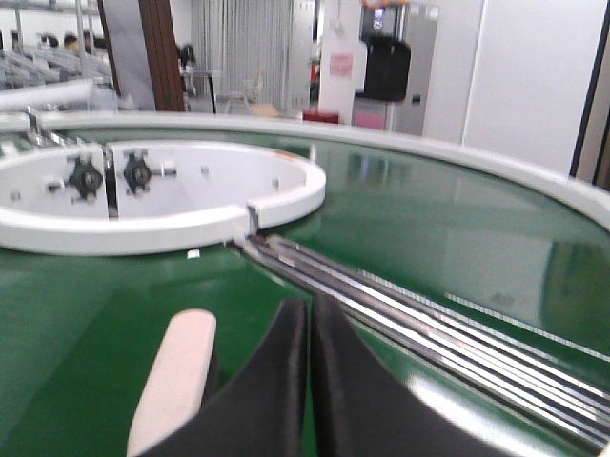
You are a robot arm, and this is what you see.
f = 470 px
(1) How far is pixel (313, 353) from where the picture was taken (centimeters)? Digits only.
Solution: 10.3
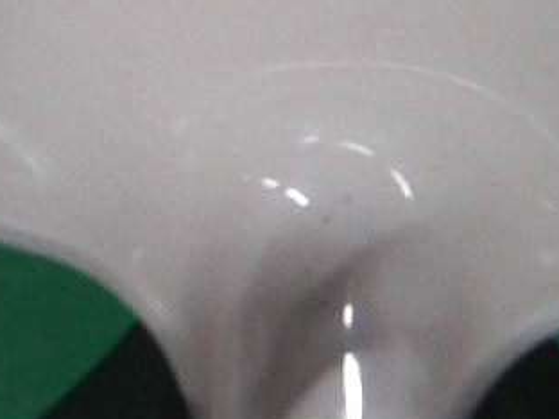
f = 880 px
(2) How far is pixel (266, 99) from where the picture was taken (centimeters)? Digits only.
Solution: 11.4
